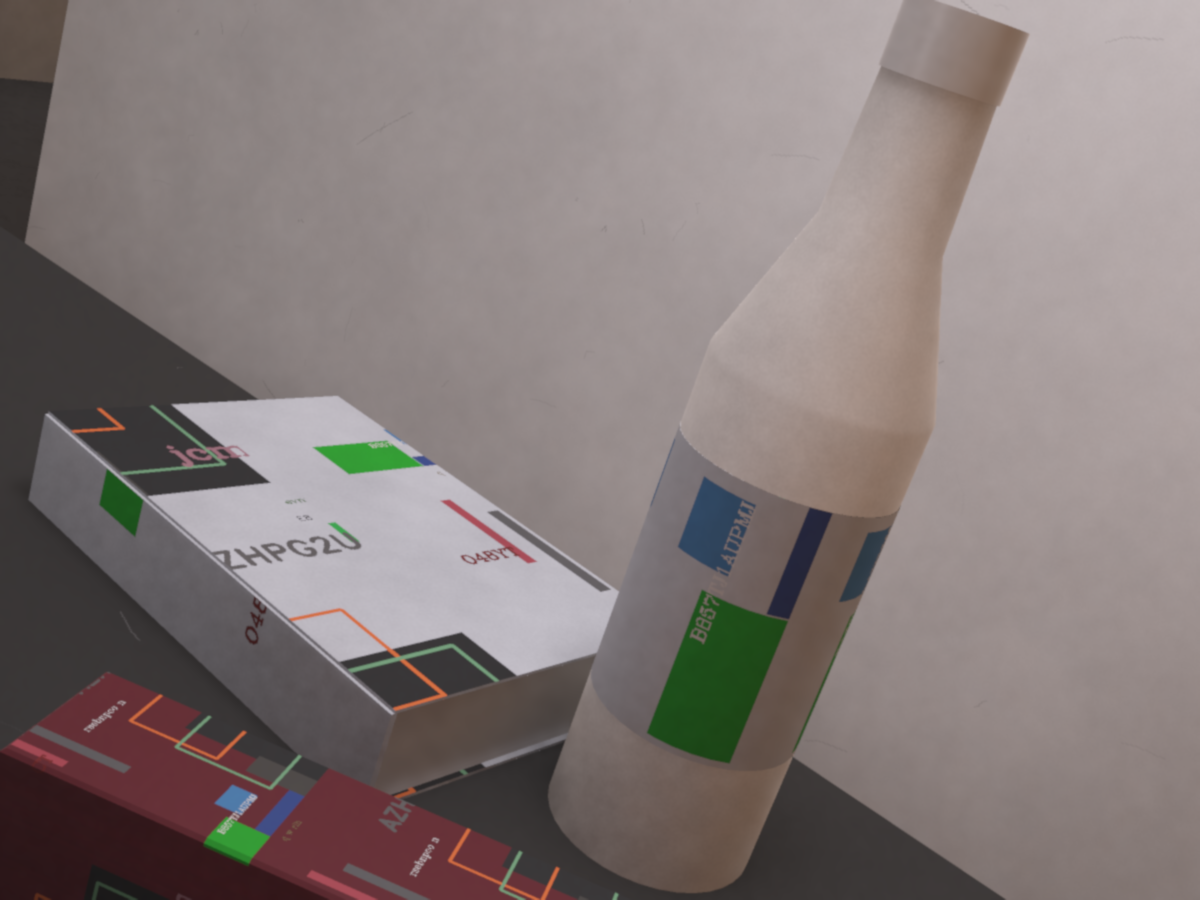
(1) please estimate depth for the bottle @ (783,483)
Solution: In this image, the depth of the bottle @ (783,483) is roughly 331 millimeters.
(2) The book @ (332,580) is how far from the camera?
Solution: From the viewpoint of this photo, the book @ (332,580) is 402 millimeters away.
(3) Checking: how far is the point at (23,379) from my camera right now?
Solution: The camera is separated from the point at (23,379) by 538 millimeters.
(4) What is the depth separation between the point at (336,850) and the point at (28,663), the farther of the two?
Solution: Measured from the camera, the point at (28,663) sits behind the point at (336,850) by 104 millimeters.
